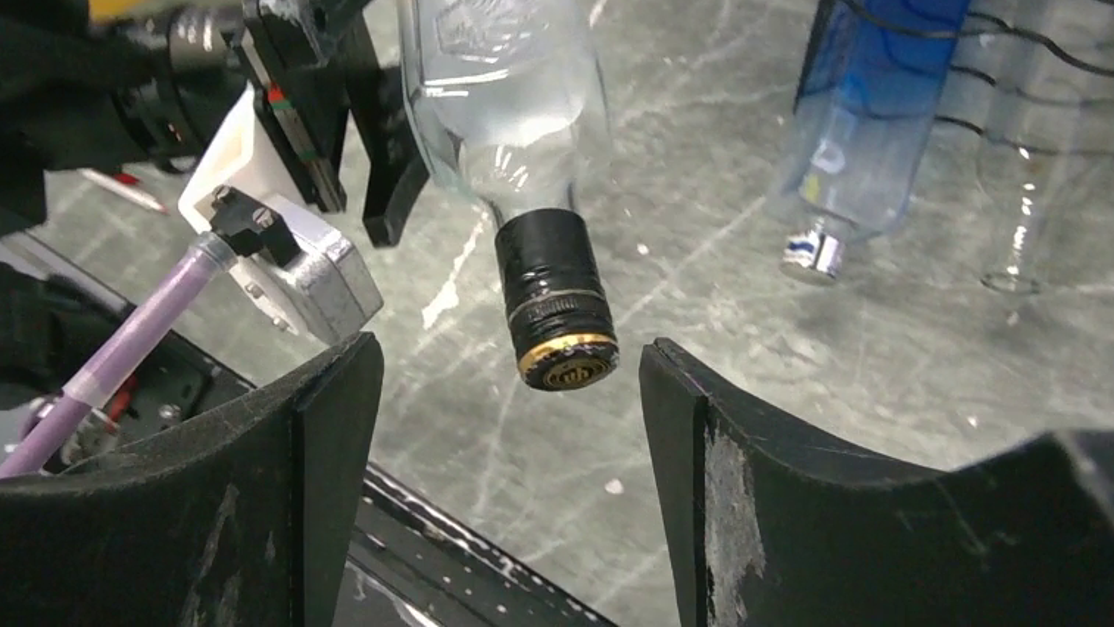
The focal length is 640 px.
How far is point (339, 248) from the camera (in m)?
0.188
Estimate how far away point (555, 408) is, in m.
0.434
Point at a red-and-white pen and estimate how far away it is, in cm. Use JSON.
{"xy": [149, 203], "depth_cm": 55.0}
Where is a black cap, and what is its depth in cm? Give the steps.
Pixel: (561, 324)
Opposite edges: (533, 211), (575, 387)
Apparent span = sqrt((575 - 533)**2 + (387 - 211)**2) = 181 px
True span ~ 5.2 cm
Depth = focal length * true span / apparent span = 640 * 5.2 / 181 = 18.4 cm
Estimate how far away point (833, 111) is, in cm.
35.7
